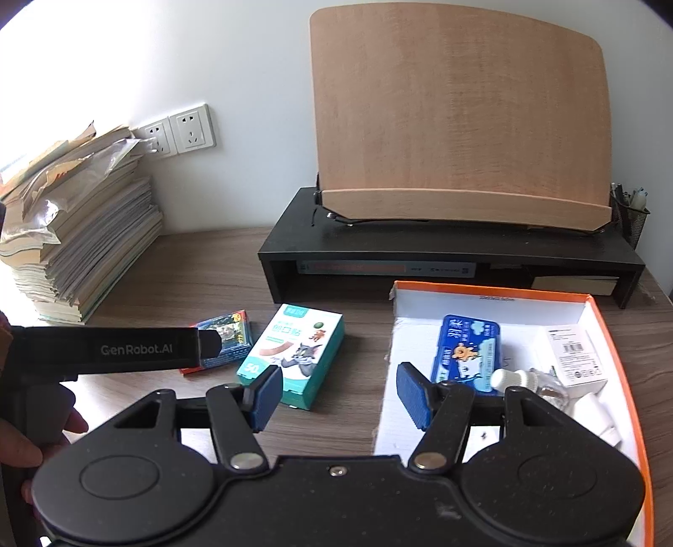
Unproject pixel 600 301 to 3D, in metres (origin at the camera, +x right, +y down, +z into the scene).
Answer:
(0.355, 0.008, 0.315)

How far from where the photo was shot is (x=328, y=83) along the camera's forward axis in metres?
0.302

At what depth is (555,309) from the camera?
283 millimetres

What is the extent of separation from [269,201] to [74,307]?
15.48 inches

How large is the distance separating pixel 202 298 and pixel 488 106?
0.443 metres

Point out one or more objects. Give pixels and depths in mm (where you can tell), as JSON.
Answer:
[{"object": "small white labelled carton", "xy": [574, 356], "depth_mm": 234}, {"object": "white cap", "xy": [530, 381]}]

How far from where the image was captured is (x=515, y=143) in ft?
0.951

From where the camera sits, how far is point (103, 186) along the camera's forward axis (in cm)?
41.8

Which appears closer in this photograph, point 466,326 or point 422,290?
point 466,326

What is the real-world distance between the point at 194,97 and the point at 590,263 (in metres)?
0.633

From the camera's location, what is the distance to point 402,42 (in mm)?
264

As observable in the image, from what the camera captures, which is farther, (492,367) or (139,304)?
(139,304)

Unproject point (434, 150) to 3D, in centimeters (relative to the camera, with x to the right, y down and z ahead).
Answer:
(10.8, -16.2, 31.6)

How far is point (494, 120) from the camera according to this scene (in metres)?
0.284

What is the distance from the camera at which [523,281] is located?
35.1 cm

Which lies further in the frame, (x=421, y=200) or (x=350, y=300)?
(x=350, y=300)

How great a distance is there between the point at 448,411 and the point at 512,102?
0.360 metres

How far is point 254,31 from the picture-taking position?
0.343 m
